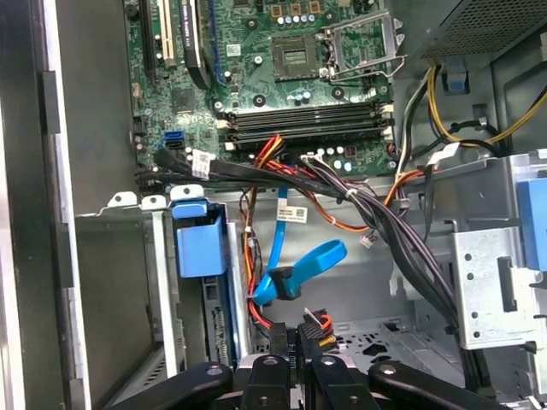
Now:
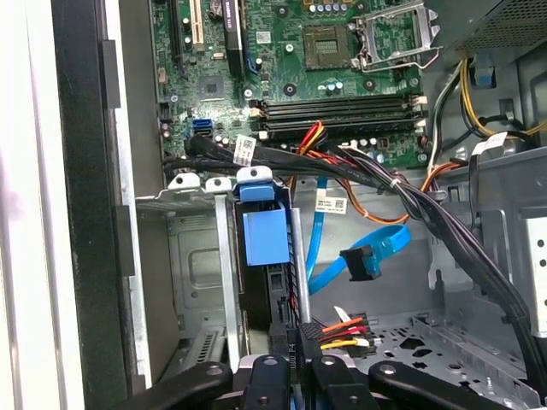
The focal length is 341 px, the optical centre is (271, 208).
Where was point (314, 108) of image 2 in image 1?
[281, 118]
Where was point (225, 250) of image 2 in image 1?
[161, 263]
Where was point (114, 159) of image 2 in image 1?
[54, 180]
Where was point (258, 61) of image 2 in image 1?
[226, 74]
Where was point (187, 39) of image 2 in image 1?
[159, 55]
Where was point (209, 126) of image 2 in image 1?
[180, 138]
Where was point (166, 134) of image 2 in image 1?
[139, 146]
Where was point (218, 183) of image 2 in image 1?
[154, 201]
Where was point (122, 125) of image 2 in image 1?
[62, 148]
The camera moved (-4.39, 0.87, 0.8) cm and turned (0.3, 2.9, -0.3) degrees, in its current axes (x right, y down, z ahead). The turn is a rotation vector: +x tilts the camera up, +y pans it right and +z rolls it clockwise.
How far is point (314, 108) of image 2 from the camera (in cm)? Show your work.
Same point in image 1: (281, 118)
Lens distortion: small
Without the rotation = (281, 118) rotated by (-0.3, -2.9, 0.3) degrees = (264, 120)
Disparity in x = 264 - 314 = -50 px
Pixels from centre = 264 - 271 = -7 px
Depth = (focal length * move right - pixels from centre * move ahead) / disparity = (341 * (-4.39) - (-7) * 0.8) / (-50) = (-1496.99 - (-5.6)) / (-50) = -1491.39 / (-50) = 29.8 cm
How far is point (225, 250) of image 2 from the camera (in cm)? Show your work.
Same point in image 1: (161, 263)
Lens distortion: small
Without the rotation = (161, 263) rotated by (-0.3, -2.9, 0.3) degrees = (141, 265)
Disparity in x = 141 - 225 = -84 px
Pixels from centre = 141 - 271 = -130 px
Depth = (focal length * move right - pixels from centre * move ahead) / disparity = (341 * (-4.39) - (-130) * 0.8) / (-84) = (-1496.99 - (-104)) / (-84) = -1392.99 / (-84) = 16.6 cm
